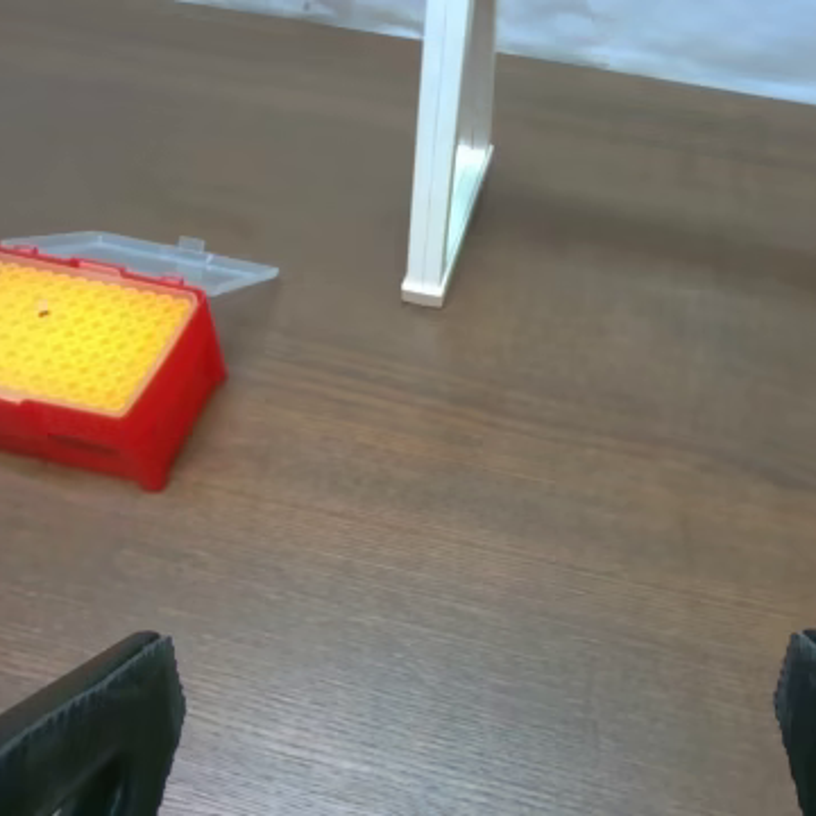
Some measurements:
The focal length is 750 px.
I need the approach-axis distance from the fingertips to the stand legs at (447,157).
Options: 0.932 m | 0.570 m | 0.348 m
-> 0.348 m
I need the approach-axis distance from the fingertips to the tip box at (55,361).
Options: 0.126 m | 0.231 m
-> 0.231 m
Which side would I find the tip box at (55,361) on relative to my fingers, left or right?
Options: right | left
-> left
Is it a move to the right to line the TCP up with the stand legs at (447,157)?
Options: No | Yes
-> No
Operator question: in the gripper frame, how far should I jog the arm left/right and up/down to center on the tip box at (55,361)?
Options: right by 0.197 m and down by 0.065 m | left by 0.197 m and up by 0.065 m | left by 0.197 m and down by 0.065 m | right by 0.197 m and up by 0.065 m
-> left by 0.197 m and down by 0.065 m
